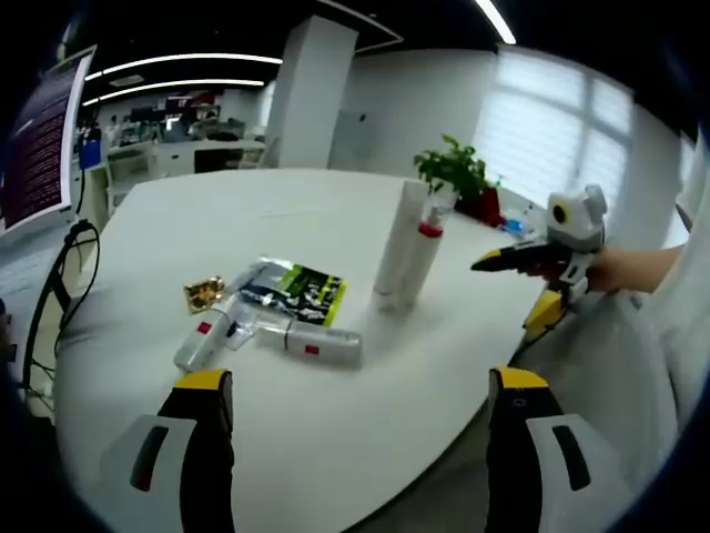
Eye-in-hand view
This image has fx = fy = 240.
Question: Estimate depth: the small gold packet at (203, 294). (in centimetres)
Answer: 28.3 cm

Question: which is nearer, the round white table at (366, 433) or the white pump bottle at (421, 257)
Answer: the round white table

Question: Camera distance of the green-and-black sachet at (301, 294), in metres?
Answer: 0.335 m

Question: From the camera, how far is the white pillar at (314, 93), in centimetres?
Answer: 232.5 cm

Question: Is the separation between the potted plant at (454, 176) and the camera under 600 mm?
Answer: nope

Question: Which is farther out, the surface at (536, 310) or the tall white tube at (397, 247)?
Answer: the tall white tube at (397, 247)

